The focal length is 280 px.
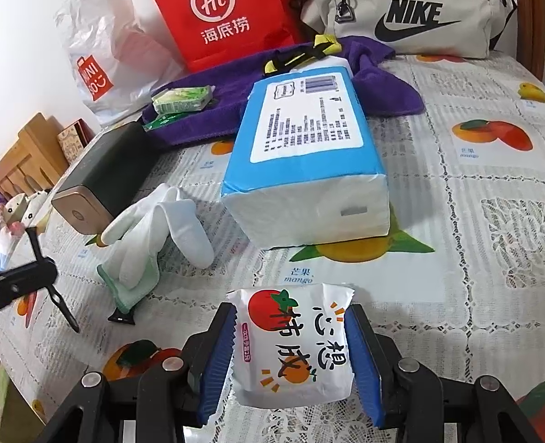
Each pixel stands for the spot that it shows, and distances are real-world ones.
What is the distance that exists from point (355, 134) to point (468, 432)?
5.82 inches

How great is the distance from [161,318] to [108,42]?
0.509 meters

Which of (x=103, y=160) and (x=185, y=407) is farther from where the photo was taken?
(x=103, y=160)

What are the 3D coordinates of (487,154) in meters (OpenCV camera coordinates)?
(0.178, -0.060, 0.181)

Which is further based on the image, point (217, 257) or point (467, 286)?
point (217, 257)

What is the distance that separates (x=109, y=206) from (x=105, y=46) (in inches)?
14.58

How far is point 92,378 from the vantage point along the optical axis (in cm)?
6.4

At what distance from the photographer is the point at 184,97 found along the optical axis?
355 mm

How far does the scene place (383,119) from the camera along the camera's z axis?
24.9cm

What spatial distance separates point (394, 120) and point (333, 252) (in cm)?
16.2

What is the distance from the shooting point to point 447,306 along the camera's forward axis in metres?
0.124

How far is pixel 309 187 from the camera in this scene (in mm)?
140

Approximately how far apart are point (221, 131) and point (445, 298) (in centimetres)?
26.0

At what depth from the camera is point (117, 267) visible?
0.177 meters

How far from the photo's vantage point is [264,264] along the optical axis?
0.587 ft

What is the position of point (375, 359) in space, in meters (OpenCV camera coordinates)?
(0.032, 0.043, 0.076)

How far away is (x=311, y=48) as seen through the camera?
292 millimetres

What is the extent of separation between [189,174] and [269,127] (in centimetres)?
13.7

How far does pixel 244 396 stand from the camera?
10.1cm

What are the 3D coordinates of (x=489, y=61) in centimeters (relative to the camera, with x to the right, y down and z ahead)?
(34.9, -27.4, 30.5)

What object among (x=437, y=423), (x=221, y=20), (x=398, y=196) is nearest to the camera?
(x=437, y=423)

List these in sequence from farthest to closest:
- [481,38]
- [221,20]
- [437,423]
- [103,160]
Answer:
[221,20]
[481,38]
[103,160]
[437,423]

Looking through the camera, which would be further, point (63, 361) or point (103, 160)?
point (103, 160)
